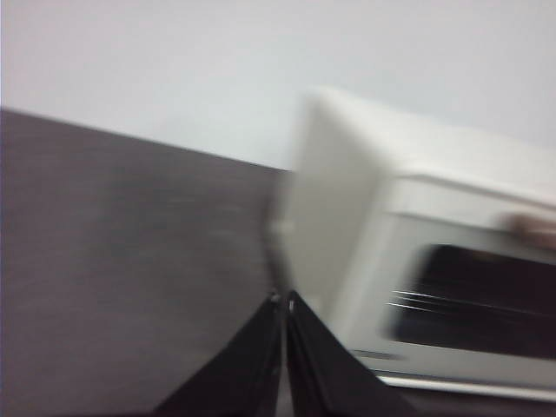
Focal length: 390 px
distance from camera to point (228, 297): 0.399 m
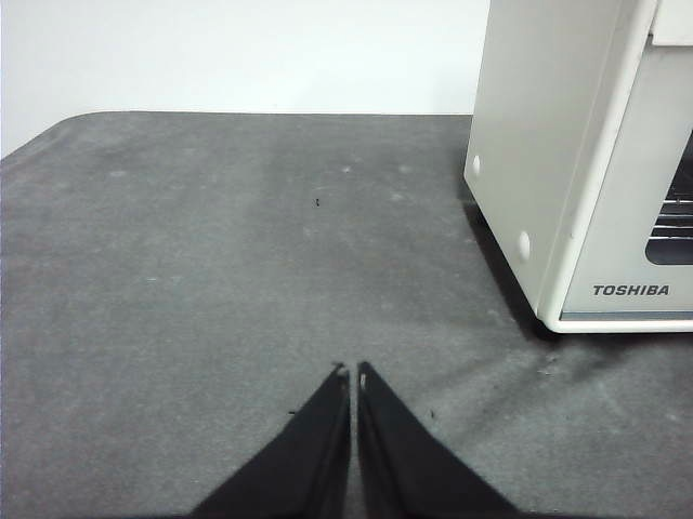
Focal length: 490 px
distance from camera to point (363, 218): 0.441 m
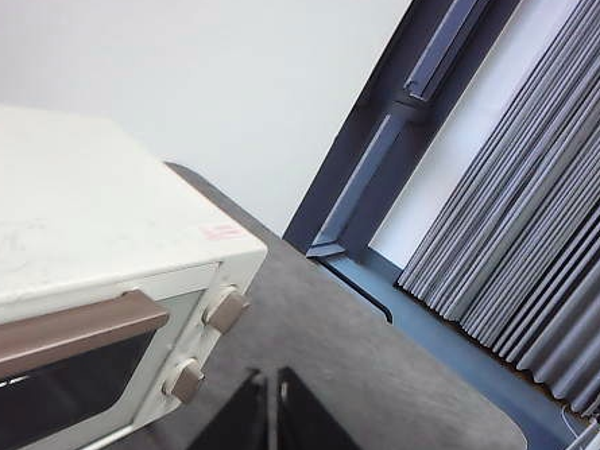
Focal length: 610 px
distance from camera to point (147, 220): 0.423 m
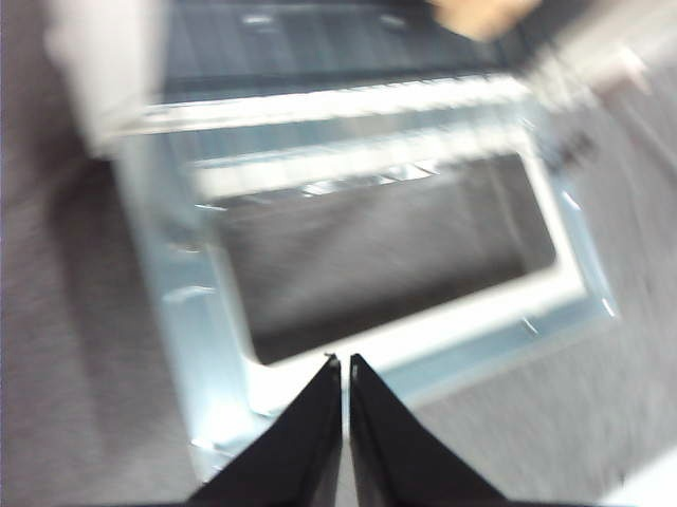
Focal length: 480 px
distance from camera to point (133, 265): 0.262 m
